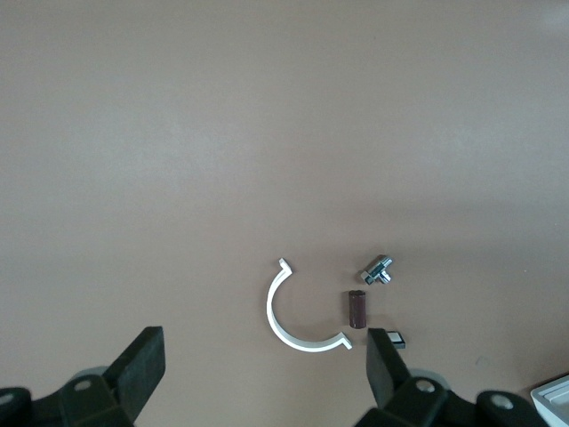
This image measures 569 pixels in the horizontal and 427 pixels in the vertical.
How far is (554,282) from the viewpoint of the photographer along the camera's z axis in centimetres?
61.7

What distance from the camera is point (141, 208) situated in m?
0.598

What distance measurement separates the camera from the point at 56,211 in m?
0.598

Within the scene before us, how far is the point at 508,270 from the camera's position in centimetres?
61.4

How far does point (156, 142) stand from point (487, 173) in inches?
22.48

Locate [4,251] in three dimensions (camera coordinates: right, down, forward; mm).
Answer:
(-501, 60, 605)

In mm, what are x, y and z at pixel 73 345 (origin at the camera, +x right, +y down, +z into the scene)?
(-393, 236, 627)

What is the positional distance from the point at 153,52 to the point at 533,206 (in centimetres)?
70.4

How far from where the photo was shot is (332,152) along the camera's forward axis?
1.927 feet

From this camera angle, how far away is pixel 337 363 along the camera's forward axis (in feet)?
2.074

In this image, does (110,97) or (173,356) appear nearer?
(110,97)

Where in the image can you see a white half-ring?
(284, 334)

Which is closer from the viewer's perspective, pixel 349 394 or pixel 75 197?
pixel 75 197

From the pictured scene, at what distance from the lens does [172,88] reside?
57.4cm

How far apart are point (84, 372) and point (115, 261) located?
0.729 feet

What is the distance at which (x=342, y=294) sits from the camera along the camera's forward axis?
61.7 cm

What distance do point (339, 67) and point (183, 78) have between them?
260mm
